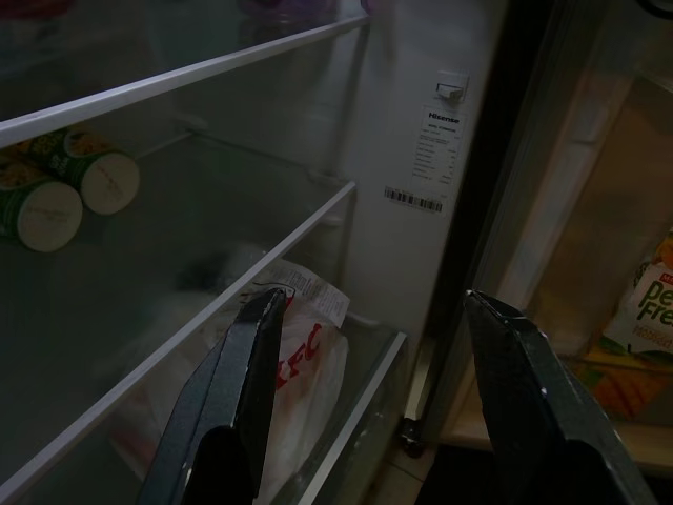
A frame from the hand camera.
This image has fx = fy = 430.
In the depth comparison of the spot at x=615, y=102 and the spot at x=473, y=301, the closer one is the spot at x=473, y=301.
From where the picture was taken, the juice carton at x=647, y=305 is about 39.1 cm away.
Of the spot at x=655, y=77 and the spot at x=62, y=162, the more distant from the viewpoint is the spot at x=62, y=162.
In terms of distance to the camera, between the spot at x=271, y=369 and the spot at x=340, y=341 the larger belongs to the spot at x=340, y=341.
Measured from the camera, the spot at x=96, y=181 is 39.1 cm away.
